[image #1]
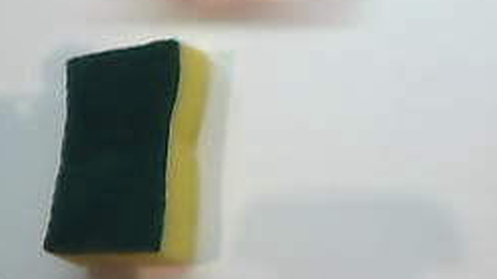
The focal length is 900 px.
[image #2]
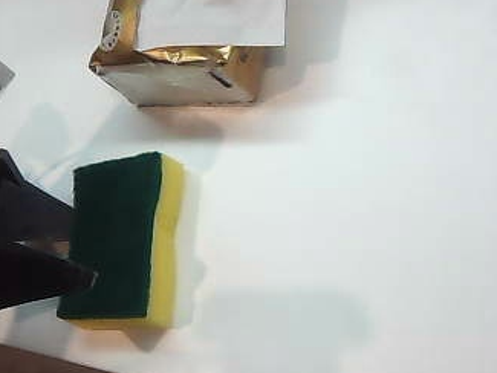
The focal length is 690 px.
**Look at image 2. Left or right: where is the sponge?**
left

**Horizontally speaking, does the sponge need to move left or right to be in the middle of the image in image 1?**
right

